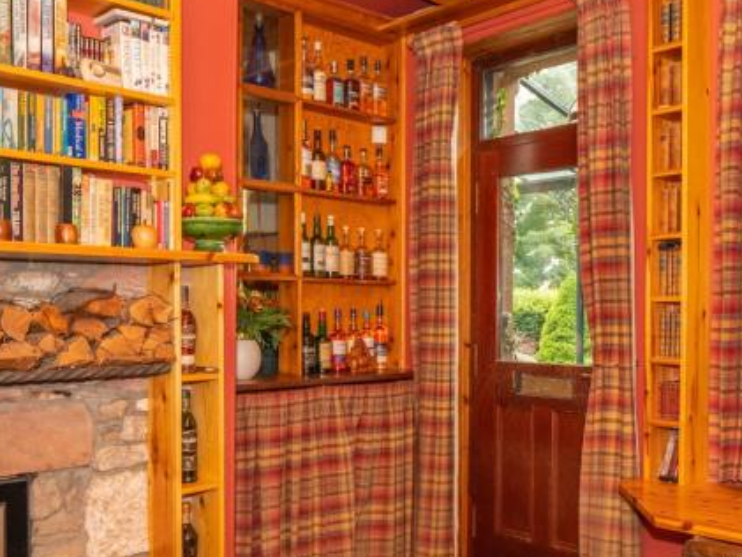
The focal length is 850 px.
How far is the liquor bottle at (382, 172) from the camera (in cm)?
423.6
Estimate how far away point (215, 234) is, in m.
2.71
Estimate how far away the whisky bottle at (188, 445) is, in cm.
284.6
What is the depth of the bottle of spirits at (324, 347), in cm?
395.7
